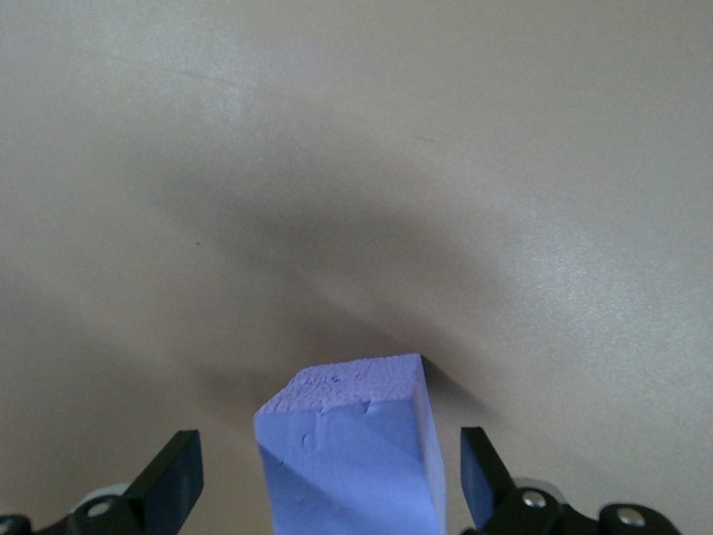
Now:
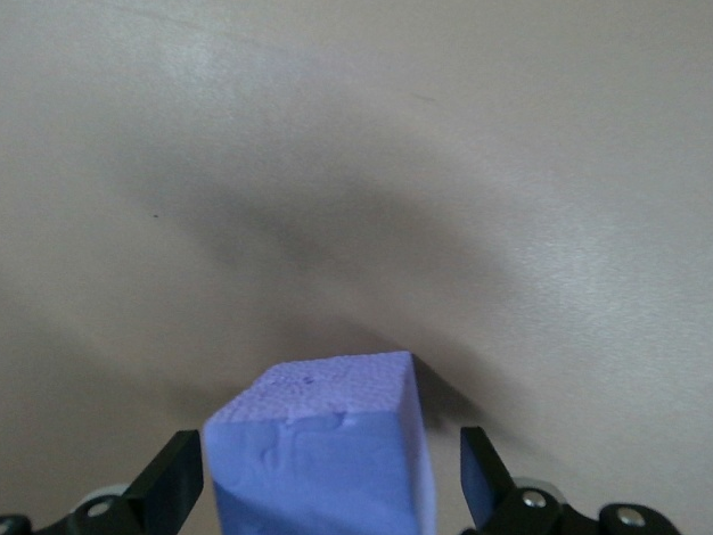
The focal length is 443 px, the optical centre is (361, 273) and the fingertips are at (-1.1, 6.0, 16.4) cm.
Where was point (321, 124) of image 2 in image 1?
[338, 162]
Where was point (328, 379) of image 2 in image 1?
[352, 378]
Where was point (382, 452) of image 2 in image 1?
[401, 432]
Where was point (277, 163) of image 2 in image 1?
[302, 196]
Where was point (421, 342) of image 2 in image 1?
[427, 342]
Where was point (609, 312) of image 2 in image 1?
[588, 315]
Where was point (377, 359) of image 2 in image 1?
[392, 360]
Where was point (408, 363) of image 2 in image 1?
[418, 363]
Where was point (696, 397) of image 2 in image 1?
[666, 386]
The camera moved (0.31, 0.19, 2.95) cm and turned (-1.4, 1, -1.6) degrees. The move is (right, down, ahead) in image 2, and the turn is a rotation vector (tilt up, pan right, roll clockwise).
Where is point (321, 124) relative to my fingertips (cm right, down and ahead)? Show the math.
In image 1: (338, 162)
Lens distortion: small
With the camera's turn undone = (338, 162) rotated by (1.4, -1, 1.6) degrees = (333, 150)
Shift in y = 150 - 124 = 26 px
Pixels from centre = 150 - 273 = -123 px
Depth = (focal length * move down - pixels from centre * move ahead) / shift = (443 * 0.19 - (-123) * 2.95) / 26 = (84.17 - (-362.85)) / 26 = 447.02 / 26 = 17.2 cm
Right of the camera = (x - centre x) * depth / focal length = (321 - 361) * 17.2 / 443 = -1.6 cm
Down from the camera = (y - centre y) * depth / focal length = (124 - 273) * 17.2 / 443 = -5.8 cm
Offset = (right, down, depth) - fingertips = (-1.6, -5.8, 17.2) - (-1.1, 6.0, 16.4) = (-0.5, -11.8, 0.8) cm
Is that point where the fingertips would close? no
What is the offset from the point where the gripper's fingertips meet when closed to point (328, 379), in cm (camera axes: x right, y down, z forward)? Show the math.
In image 1: (352, 378)
Lens distortion: small
With the camera's turn undone = (352, 378) rotated by (1.4, -1, 1.6) degrees = (342, 366)
Shift in x = 342 - 328 = 14 px
Pixels from centre = 342 - 361 = -19 px
Depth = (focal length * move right - pixels from centre * move ahead) / shift = (443 * 0.31 - (-19) * 2.95) / 14 = (137.33 - (-56.05)) / 14 = 193.38 / 14 = 13.8 cm
Right of the camera = (x - centre x) * depth / focal length = (328 - 361) * 13.8 / 443 = -1.0 cm
Down from the camera = (y - centre y) * depth / focal length = (379 - 273) * 13.8 / 443 = 3.3 cm
Offset = (right, down, depth) - fingertips = (-1.0, 3.3, 13.8) - (-1.1, 6.0, 16.4) = (0.1, -2.7, -2.6) cm
Is that point where the fingertips would close? no
